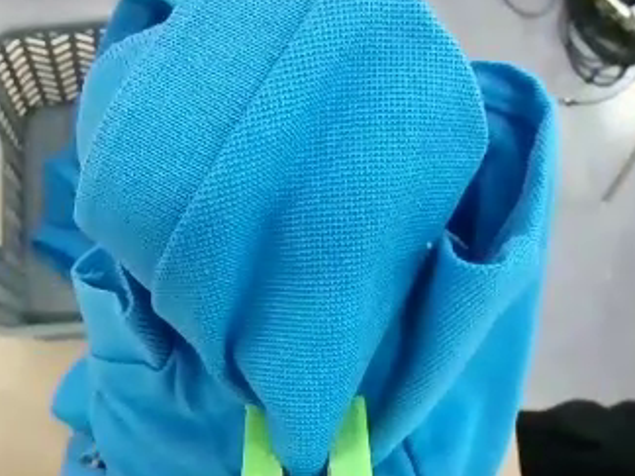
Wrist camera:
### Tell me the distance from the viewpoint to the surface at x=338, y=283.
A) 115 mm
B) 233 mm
A

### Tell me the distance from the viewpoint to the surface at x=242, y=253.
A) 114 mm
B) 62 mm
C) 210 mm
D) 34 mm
A

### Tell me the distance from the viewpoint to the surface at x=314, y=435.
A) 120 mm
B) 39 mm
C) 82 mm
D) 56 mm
A

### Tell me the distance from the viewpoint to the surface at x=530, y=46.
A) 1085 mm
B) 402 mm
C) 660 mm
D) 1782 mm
D

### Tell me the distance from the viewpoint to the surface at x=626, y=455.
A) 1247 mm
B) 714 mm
B

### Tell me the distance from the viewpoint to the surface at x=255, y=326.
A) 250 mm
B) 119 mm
B

